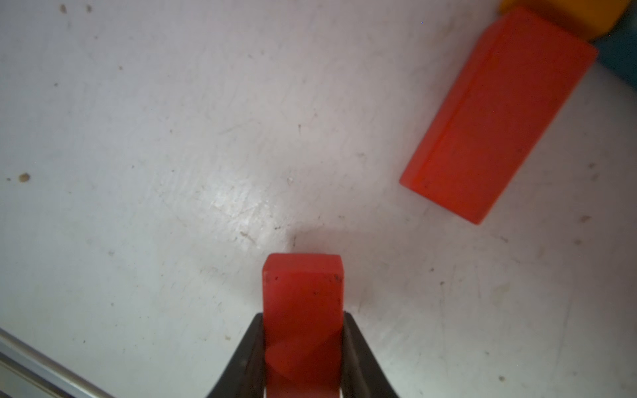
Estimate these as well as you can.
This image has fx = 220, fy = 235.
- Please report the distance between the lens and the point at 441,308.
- Its depth is about 10.6cm.
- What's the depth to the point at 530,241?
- It's 9.6cm away.
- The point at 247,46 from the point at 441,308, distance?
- I get 13.7cm.
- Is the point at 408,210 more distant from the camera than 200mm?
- no
